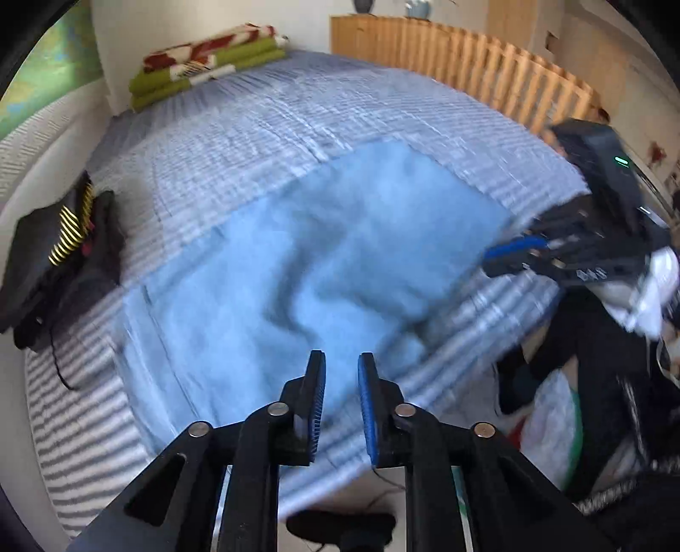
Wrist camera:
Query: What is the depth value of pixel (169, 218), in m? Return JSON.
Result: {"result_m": 0.336}
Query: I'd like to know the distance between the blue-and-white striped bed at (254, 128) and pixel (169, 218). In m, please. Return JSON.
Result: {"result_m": 0.284}
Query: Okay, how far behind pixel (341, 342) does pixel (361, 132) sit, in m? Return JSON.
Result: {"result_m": 0.213}
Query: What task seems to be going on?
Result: Handling or folding a cloth item
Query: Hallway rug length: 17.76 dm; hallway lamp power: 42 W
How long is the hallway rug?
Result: The hallway rug is 17.76 dm long.
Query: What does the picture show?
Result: A robot's black gripper faces a light blue cloth spread on a striped bed, with another gripper at the right and a black bag at the left.
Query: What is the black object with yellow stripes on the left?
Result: It looks like a black bag
